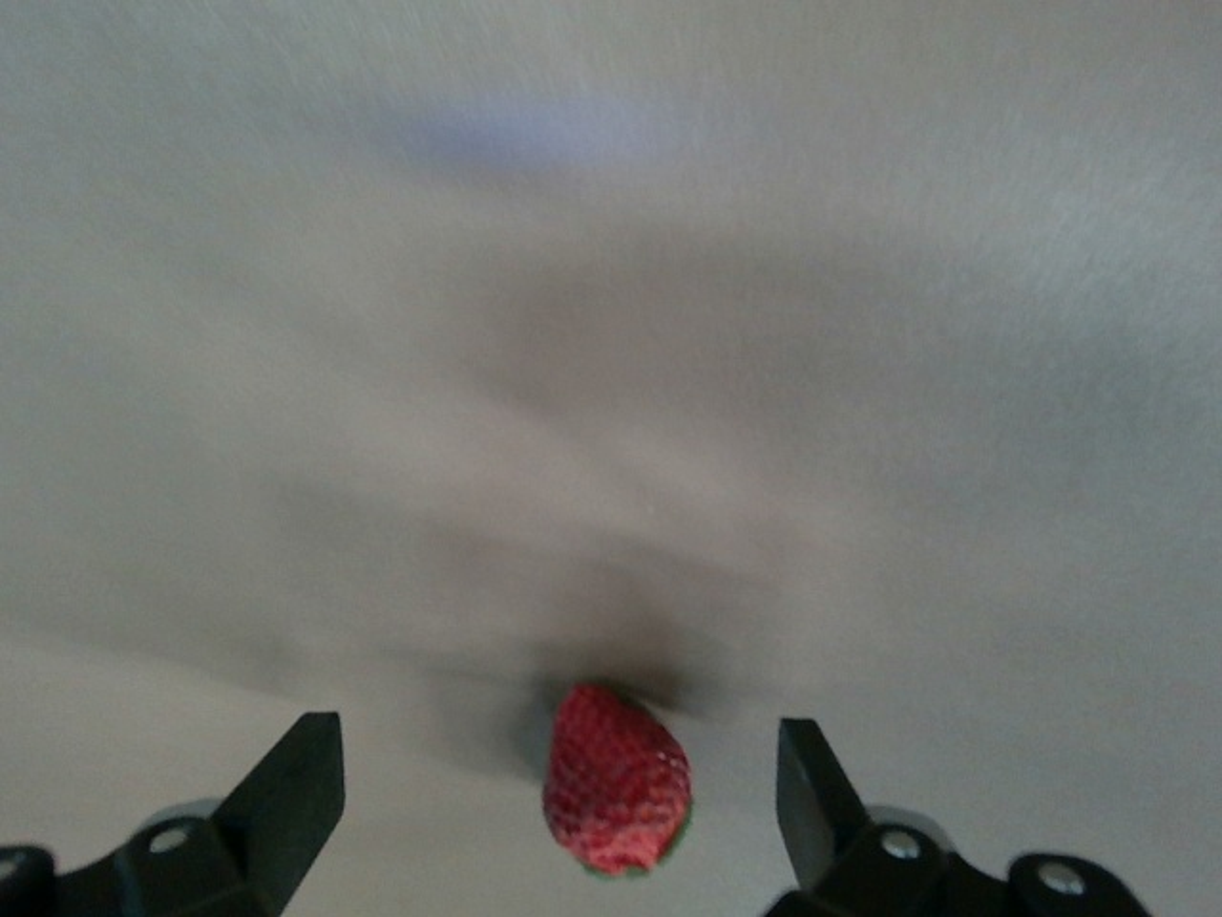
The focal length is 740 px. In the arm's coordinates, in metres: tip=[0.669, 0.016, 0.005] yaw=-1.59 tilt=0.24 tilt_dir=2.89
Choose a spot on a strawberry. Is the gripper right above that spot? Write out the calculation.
Strawberry: pixel (615, 780)
Where the gripper would land: (567, 730)
Offset right in the picture ~ 0.011 m
Offset up in the picture ~ 0.003 m
Picture right, in the arm's axes = (cos(yaw), sin(yaw)) = (cos(-1.59), sin(-1.59)) = (-0.019, -1.000)
Picture up, in the arm's axes = (-sin(yaw), cos(yaw)) = (1.000, -0.019)
Move = offset right * picture right + offset up * picture up = 0.011 * (-0.019, -1.000) + 0.003 * (1.000, -0.019) = (0.003, -0.011) m
New position = tip + move = (0.669, 0.016) + (0.003, -0.011) = (0.672, 0.005) m
Distance to move = sqrt(0.003**2 + (-0.011)**2) = 0.011 m
Lined up (within 0.02 m)? 0.011 < 0.02, so yes
